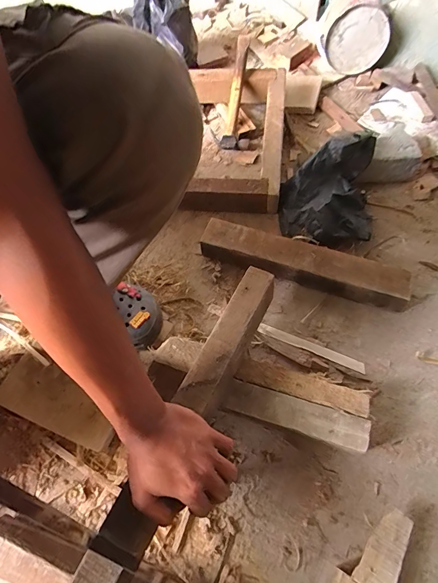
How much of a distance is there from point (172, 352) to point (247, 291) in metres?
0.15

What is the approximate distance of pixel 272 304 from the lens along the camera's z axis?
0.62 meters

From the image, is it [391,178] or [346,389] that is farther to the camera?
[391,178]

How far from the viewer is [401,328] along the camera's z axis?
0.59 metres

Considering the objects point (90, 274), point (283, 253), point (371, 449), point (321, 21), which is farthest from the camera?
point (321, 21)

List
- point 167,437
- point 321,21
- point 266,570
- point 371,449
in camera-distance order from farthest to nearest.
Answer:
1. point 321,21
2. point 371,449
3. point 266,570
4. point 167,437

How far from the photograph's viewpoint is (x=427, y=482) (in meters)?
0.48

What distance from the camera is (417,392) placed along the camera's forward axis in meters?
0.54

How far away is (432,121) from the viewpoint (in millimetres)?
830

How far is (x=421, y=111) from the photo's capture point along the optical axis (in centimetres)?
85.2

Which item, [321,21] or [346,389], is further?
[321,21]

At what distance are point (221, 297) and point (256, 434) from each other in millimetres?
239

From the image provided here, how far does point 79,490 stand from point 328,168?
0.70 metres

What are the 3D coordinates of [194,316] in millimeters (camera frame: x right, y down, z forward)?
(-44, 44, 621)

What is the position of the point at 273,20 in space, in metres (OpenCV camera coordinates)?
(0.175, -0.869, 1.112)

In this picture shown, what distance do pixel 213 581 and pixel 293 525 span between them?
0.394 feet

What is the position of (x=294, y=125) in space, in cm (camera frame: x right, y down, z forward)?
(18.5, -40.9, 85.4)

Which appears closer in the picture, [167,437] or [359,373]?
[167,437]

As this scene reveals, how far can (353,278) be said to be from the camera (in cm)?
59.2

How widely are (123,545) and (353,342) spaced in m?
0.43

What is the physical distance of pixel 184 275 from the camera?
25.78 inches

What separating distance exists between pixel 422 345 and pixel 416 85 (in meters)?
0.72

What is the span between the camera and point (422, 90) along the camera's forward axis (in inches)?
34.55
